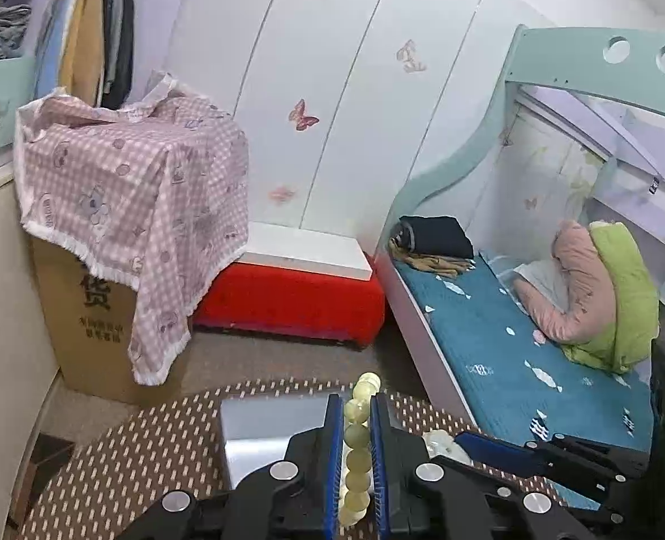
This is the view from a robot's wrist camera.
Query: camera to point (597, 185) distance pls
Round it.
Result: 5 ft
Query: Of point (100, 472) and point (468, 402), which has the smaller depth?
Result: point (100, 472)
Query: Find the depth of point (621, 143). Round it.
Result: 5 ft
